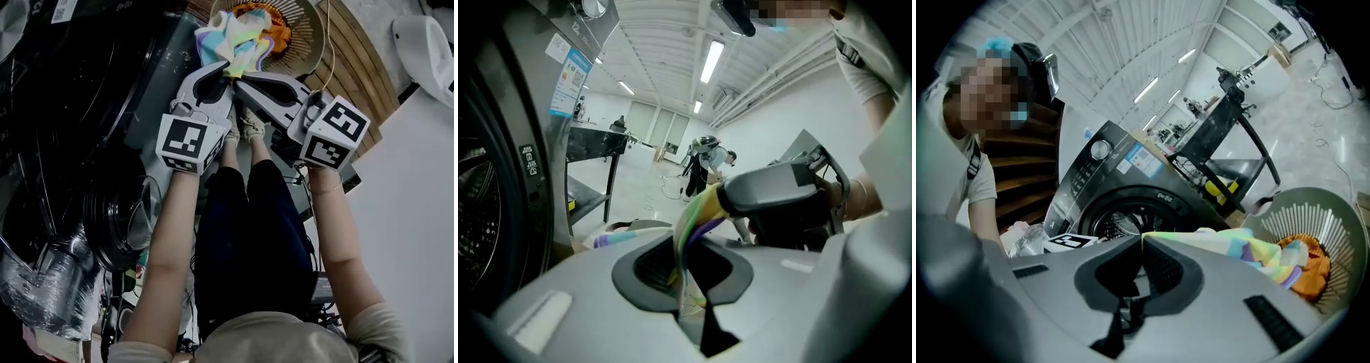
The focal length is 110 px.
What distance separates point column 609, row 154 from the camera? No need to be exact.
It's 58 cm away.
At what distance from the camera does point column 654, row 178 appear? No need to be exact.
Close to 265 cm.
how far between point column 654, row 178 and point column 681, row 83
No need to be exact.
About 304 cm, straight-line.
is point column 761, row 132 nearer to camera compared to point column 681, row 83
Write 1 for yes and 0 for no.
1
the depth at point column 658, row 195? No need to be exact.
Looks like 197 cm.
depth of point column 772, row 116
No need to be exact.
It's 154 cm away.
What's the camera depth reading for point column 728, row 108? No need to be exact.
Somewhere near 277 cm.
